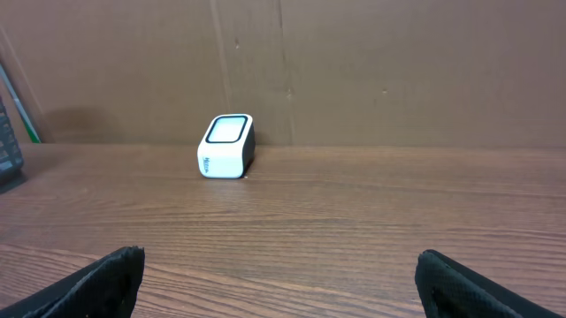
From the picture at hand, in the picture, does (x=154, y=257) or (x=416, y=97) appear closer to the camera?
(x=154, y=257)

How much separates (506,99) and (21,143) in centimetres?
127.0

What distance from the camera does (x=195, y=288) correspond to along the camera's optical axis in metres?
0.317

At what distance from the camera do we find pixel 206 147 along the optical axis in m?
0.528

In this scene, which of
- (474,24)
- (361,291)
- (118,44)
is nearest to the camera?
(361,291)

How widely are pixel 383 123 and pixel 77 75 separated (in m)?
0.769

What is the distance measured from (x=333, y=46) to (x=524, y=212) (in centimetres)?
39.6

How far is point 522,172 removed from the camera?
1.497 ft

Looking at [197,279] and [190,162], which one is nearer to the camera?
[197,279]

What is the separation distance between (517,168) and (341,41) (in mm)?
369

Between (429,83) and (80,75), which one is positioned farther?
(80,75)

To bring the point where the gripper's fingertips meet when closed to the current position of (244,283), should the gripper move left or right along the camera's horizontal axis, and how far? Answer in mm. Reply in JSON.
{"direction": "left", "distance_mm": 39}

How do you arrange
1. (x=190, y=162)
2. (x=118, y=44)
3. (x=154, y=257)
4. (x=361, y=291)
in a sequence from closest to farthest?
(x=361, y=291), (x=154, y=257), (x=190, y=162), (x=118, y=44)

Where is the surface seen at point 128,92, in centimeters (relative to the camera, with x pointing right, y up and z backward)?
(-38.2, 16.5, -71.9)

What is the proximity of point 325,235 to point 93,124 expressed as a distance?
0.748 meters

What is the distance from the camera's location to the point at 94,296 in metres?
0.072

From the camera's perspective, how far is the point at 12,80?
811 mm

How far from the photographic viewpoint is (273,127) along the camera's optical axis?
0.648m

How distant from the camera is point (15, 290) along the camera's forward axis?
342mm

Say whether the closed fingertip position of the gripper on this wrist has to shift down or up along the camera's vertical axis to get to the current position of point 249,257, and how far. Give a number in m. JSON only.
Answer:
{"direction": "down", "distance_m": 0.087}

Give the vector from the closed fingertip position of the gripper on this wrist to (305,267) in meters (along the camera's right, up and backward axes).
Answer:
(0.029, -0.091, -0.234)

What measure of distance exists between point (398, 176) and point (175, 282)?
0.375m

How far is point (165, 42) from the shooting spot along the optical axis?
632 mm

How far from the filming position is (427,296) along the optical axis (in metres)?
0.088

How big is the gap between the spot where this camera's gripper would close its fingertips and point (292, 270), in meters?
0.249

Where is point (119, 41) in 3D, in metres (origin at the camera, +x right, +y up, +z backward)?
(-0.373, 0.272, -0.661)

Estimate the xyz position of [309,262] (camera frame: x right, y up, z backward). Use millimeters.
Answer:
(34, -122, -333)
